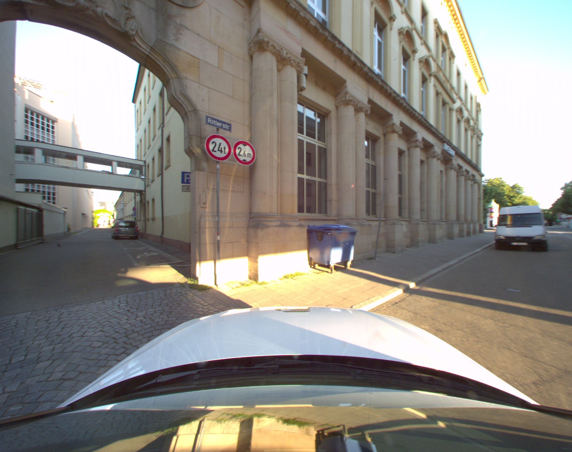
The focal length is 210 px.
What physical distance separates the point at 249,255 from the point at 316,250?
2.08 m

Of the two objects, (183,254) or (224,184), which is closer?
(224,184)

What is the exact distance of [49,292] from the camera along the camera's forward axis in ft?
13.9

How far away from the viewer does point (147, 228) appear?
18.9 metres

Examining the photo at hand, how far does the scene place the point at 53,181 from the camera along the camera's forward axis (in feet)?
52.1

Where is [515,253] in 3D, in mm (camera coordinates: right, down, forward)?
(11096, 1384, 10522)

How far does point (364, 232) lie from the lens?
26.7ft

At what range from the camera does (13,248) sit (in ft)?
32.1

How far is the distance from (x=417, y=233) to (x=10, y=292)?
48.6ft

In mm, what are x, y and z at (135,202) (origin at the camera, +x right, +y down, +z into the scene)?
(-18696, -2693, 25875)

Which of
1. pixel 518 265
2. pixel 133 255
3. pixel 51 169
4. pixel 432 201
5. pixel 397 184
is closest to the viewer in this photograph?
pixel 518 265

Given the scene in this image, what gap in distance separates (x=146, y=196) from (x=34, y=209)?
689 cm

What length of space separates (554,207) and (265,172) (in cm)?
10124

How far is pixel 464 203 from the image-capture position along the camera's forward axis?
19199 mm

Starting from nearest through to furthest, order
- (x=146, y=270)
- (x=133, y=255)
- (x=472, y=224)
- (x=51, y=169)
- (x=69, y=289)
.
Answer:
(x=69, y=289) → (x=146, y=270) → (x=133, y=255) → (x=51, y=169) → (x=472, y=224)

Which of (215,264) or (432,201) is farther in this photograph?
(432,201)

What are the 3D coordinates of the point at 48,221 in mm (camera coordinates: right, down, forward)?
(-18766, -242, 16655)

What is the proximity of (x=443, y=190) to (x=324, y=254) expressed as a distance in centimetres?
1575

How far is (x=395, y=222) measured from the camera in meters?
10.1

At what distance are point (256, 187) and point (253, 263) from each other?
1869mm

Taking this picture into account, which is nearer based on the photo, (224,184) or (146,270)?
(224,184)

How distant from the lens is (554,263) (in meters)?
7.80

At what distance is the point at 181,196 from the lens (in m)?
10.4
